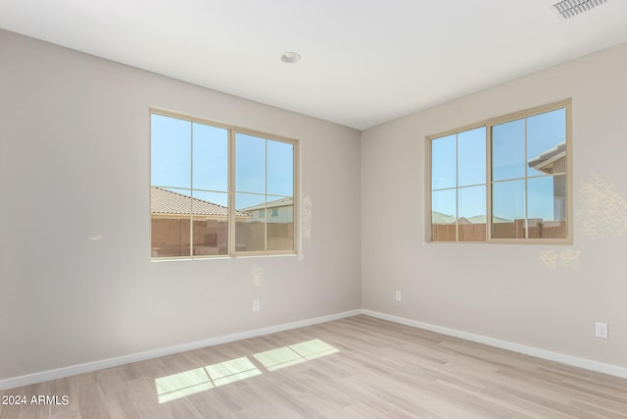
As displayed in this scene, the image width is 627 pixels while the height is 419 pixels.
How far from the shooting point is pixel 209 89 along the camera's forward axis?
377 centimetres

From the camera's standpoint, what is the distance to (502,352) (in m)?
3.39

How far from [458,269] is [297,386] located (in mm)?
2282

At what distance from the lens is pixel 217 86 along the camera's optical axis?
3715mm

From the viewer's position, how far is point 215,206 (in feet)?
12.6

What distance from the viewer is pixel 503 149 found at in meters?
3.71

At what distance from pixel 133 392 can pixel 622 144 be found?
4287 mm

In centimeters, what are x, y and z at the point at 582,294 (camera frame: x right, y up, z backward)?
(233, -74, -303)

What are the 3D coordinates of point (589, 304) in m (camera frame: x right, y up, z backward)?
(2.36, -0.81, -2.99)

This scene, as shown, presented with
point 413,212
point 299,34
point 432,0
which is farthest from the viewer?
point 413,212

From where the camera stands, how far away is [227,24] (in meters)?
2.62

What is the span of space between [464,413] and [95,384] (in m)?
2.69

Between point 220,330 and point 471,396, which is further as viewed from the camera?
point 220,330

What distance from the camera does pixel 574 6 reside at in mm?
2387

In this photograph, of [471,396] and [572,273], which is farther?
[572,273]

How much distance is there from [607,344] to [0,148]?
16.6 feet

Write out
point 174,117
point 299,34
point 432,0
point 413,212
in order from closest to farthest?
point 432,0, point 299,34, point 174,117, point 413,212

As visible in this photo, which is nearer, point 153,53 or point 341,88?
point 153,53

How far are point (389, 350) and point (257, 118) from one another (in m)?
2.94

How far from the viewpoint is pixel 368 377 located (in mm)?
2834

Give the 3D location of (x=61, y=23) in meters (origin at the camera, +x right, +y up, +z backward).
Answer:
(-1.88, 1.39, -2.61)

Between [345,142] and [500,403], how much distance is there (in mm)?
3643

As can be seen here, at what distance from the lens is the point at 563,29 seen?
2660mm
